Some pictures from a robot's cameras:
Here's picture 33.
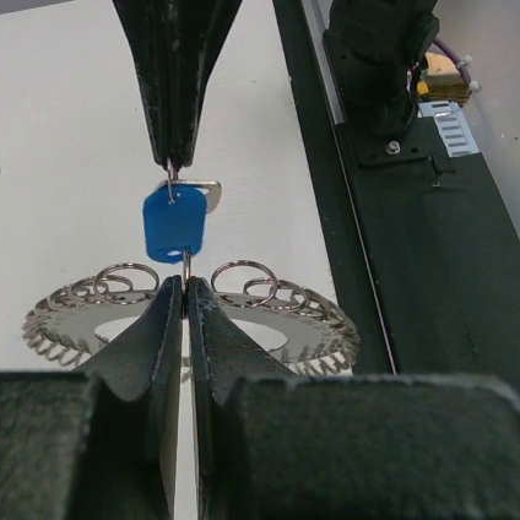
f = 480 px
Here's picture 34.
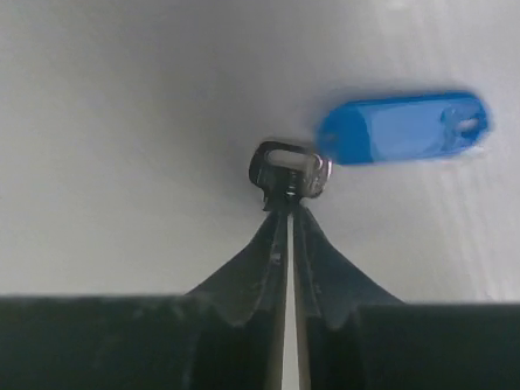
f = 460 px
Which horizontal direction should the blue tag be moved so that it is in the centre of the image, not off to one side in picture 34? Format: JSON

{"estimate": "left"}

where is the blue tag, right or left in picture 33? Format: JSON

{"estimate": "left"}

